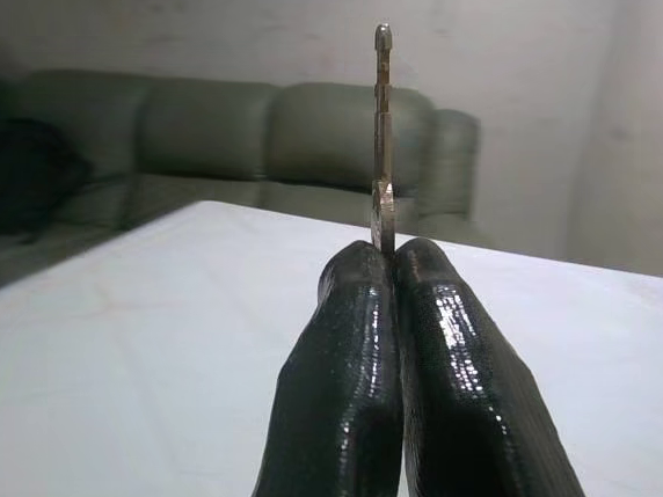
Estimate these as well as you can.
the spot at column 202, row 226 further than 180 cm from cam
Nope
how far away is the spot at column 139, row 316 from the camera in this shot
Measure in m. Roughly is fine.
Its depth is about 0.44 m.
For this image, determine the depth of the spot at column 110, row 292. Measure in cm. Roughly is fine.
48 cm or so.
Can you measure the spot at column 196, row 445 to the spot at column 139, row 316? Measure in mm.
It comes to 177 mm.
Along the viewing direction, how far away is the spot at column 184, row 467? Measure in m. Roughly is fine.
0.28 m or so.
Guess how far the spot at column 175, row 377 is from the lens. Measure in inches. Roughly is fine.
That's 14 in.
